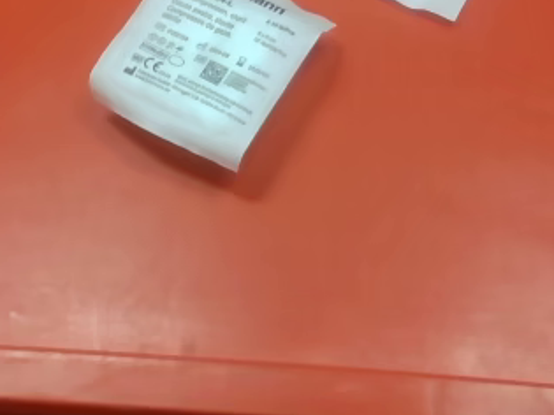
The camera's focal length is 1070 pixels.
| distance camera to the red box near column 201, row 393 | 12 in. |
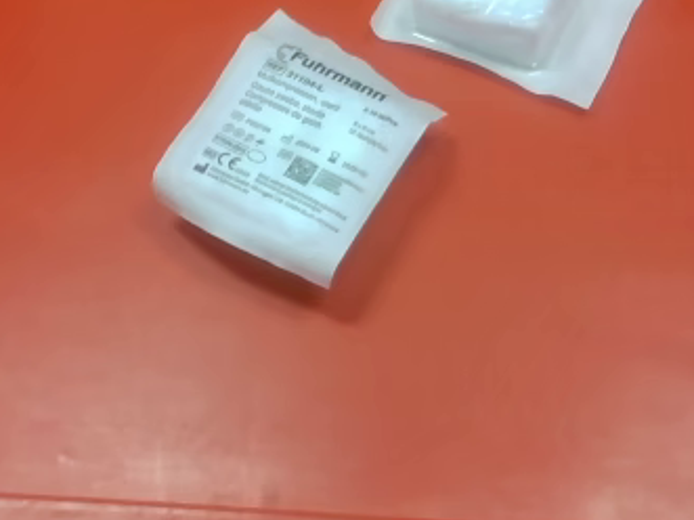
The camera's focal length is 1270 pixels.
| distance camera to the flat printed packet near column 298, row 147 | 16 in. |
